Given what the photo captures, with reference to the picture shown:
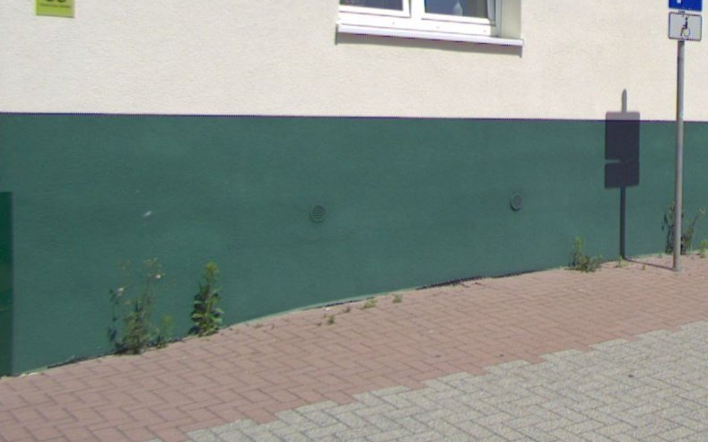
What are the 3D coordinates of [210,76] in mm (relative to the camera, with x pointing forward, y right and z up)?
(6041, -910, 908)

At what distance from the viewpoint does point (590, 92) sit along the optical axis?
24.3 feet

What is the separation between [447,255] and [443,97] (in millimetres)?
1176

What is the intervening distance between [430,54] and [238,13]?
147 cm

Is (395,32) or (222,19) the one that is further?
(395,32)

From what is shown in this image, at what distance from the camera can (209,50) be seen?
604 centimetres

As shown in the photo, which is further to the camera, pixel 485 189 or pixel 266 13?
pixel 485 189

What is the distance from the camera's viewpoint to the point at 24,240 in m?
5.64

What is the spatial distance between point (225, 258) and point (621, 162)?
11.6 ft

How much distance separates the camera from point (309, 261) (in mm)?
6423

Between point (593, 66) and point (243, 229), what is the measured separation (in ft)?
10.8

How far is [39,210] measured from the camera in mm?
5656

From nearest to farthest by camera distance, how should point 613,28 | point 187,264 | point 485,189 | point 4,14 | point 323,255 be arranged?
point 4,14 → point 187,264 → point 323,255 → point 485,189 → point 613,28

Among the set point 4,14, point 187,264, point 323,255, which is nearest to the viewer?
point 4,14

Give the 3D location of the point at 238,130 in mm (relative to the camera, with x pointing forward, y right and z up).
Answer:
(6135, -739, 582)

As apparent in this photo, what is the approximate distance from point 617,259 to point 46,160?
14.8ft

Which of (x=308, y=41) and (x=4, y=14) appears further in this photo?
(x=308, y=41)

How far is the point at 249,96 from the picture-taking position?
6.18 metres

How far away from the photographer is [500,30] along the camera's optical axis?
7.37 meters

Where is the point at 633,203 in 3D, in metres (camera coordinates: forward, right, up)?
(7.75, 2.50, 0.13)

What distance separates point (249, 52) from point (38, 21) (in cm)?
125

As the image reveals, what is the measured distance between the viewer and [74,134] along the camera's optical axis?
18.7 feet

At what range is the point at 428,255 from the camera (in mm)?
6869
